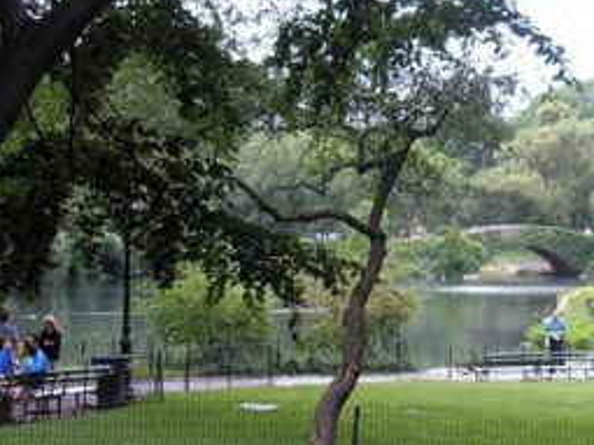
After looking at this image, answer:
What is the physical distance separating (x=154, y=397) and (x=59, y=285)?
1932 inches

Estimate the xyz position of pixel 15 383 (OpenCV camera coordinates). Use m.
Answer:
(-3.81, 2.21, 16.89)

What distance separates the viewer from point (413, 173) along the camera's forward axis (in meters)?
16.5

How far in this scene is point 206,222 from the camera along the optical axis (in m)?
7.95

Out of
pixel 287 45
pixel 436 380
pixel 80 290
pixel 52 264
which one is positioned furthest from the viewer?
pixel 80 290

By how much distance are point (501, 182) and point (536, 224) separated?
3732 millimetres

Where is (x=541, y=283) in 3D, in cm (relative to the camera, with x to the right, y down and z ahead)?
(1612, 399, 7762)

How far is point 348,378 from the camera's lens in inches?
586

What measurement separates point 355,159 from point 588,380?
14938mm

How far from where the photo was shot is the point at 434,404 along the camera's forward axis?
20184 mm

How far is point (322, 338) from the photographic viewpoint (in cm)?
3157

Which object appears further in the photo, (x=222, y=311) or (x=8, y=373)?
(x=222, y=311)

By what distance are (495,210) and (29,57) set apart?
71.7 meters

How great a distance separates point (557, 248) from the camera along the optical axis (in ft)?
246

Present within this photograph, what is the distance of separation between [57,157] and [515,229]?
208 ft

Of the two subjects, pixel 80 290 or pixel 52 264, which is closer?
pixel 52 264

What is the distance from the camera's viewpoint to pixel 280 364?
30290 millimetres

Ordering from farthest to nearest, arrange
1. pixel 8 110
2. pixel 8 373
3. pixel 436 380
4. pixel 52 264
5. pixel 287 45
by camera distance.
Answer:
pixel 436 380 > pixel 8 373 > pixel 287 45 > pixel 52 264 > pixel 8 110

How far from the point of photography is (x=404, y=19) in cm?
914

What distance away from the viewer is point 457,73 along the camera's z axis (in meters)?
14.5

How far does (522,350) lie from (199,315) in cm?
1279

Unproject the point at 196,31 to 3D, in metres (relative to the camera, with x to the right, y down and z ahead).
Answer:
(-0.80, -1.56, 10.08)

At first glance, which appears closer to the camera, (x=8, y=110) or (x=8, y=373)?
(x=8, y=110)
